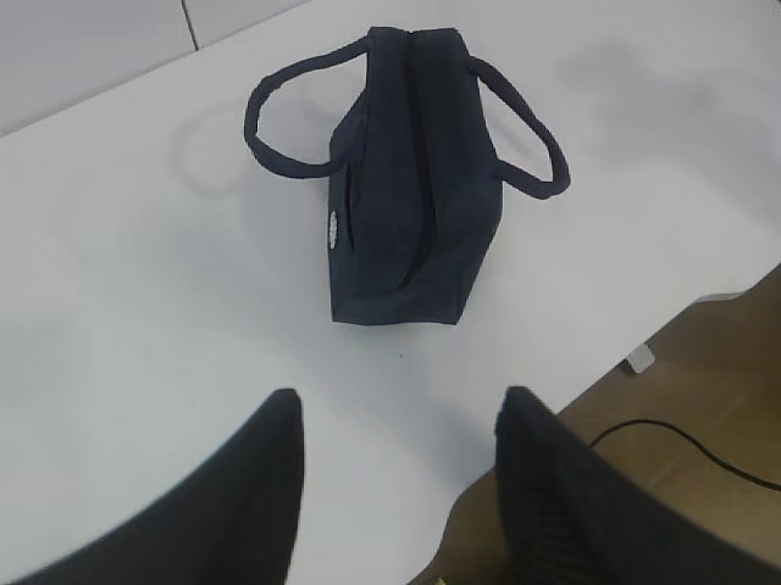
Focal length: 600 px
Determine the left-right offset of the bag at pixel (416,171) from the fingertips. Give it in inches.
Right 0.6 inches.
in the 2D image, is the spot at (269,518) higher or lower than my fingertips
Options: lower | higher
lower
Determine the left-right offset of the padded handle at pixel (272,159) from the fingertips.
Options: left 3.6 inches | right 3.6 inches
left 3.6 inches
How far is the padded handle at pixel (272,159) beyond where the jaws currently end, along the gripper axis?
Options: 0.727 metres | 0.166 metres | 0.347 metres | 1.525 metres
0.347 metres
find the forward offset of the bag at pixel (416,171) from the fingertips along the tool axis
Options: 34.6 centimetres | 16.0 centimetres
34.6 centimetres
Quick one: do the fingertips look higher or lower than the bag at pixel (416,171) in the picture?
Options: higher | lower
lower
